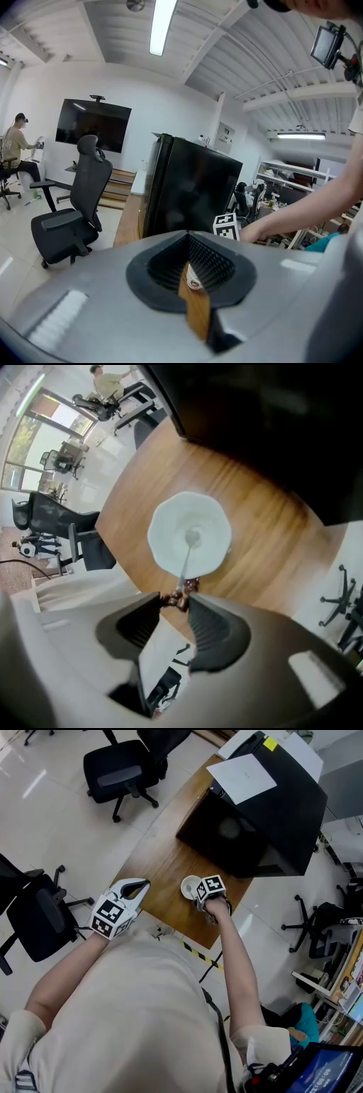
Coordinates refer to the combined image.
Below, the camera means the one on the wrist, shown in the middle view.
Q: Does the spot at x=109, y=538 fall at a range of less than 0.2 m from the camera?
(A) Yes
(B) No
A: B
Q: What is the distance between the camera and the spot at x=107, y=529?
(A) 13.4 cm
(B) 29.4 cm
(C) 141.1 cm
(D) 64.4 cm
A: B
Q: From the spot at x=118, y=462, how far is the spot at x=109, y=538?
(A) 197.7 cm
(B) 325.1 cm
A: A
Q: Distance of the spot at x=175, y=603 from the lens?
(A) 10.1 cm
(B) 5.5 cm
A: A
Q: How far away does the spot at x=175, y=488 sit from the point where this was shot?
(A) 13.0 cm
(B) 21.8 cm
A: B
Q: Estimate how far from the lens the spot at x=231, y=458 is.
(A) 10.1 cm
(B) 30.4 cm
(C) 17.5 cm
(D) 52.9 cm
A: C
